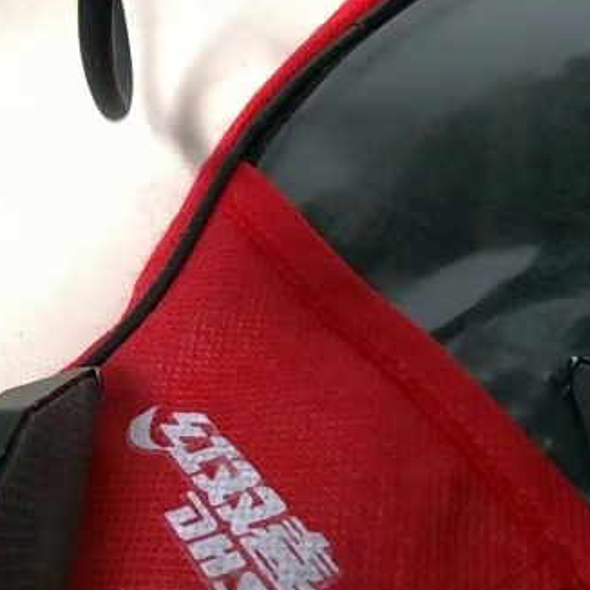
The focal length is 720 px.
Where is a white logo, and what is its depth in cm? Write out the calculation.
Position in the image: (256, 554)
Opposite edges: (177, 538), (265, 484)
Span in the image = sqrt((265 - 177)**2 + (538 - 484)**2) = 103 px
Actual span ~ 1.3 cm
Depth = focal length * actual span / span in the image = 720 * 1.3 / 103 = 9.1 cm
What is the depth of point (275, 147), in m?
0.134
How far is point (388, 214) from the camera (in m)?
0.124
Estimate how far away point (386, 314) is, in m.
0.107
